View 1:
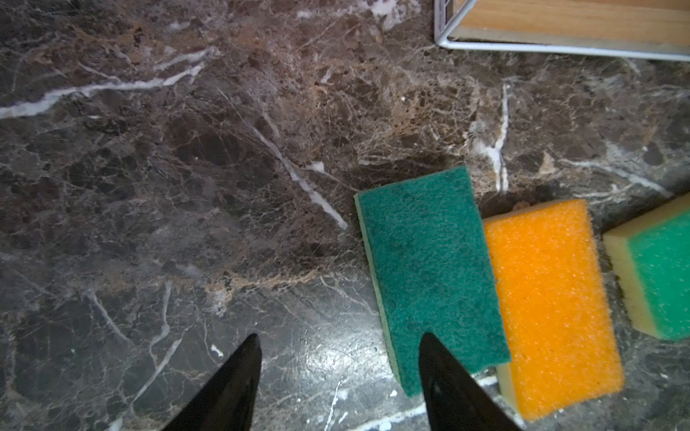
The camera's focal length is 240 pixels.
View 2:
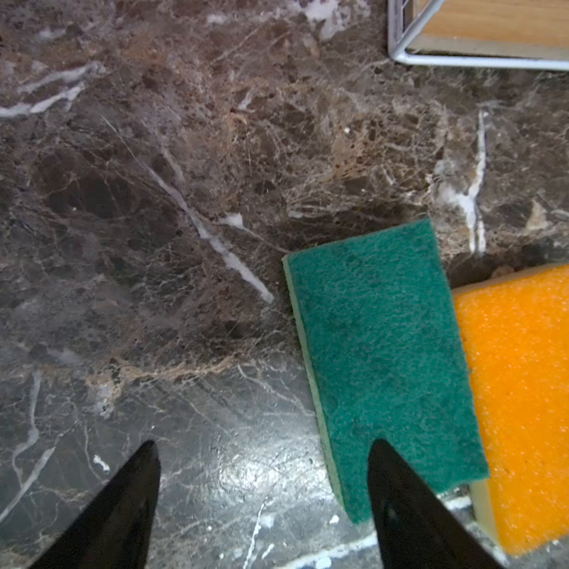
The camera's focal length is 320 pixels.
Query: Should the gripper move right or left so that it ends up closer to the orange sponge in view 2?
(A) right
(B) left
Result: A
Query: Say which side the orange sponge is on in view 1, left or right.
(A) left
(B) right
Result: B
